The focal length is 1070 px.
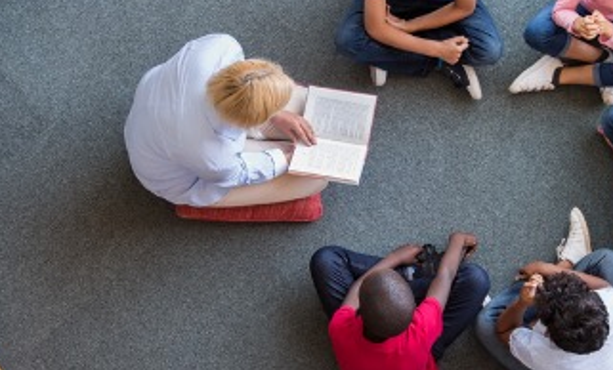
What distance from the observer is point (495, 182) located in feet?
12.2

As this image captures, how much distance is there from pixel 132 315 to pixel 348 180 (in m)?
0.86

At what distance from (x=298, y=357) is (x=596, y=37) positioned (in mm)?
1461

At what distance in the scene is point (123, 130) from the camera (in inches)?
149

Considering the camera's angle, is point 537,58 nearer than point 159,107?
No

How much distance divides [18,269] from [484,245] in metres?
1.59

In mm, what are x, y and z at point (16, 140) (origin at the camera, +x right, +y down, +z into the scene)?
(-1014, -158, 3770)

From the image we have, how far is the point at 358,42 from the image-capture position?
3.66m

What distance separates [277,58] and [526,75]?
89cm

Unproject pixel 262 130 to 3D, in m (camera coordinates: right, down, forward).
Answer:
(-0.14, -0.18, 3.51)

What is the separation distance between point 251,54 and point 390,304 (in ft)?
4.11

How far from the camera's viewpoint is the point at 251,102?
9.71 ft

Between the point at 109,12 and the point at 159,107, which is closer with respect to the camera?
the point at 159,107

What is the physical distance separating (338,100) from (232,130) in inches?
21.1

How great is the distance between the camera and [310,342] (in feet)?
11.8

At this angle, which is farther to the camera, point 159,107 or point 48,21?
point 48,21

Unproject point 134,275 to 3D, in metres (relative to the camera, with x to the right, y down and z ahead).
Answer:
(-0.58, 0.31, 3.66)

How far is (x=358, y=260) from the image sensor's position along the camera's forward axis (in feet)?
11.5

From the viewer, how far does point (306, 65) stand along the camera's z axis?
12.6ft

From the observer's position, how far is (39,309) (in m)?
3.64

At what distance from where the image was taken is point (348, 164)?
349 centimetres
